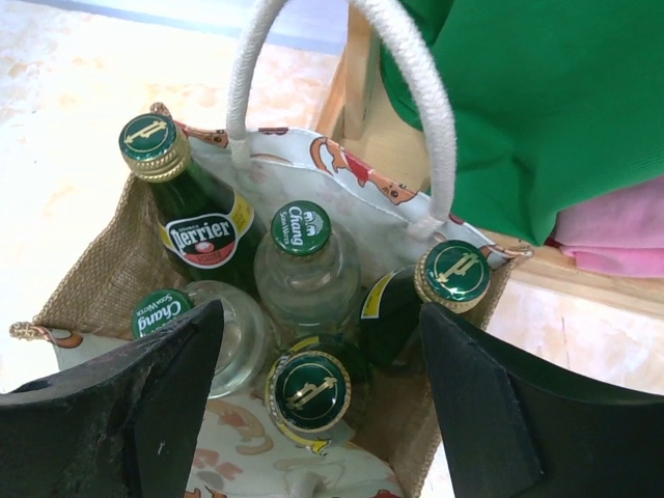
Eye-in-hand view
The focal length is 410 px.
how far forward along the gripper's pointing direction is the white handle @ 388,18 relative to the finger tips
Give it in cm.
roughly 4.7 centimetres
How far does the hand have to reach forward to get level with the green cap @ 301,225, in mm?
roughly 44 millimetres
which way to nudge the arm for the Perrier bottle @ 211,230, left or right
left
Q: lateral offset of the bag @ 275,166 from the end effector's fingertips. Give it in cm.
left by 3.0 centimetres
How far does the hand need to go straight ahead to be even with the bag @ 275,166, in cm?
roughly 11.7 centimetres
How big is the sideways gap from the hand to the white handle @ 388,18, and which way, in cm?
right by 2.0 centimetres
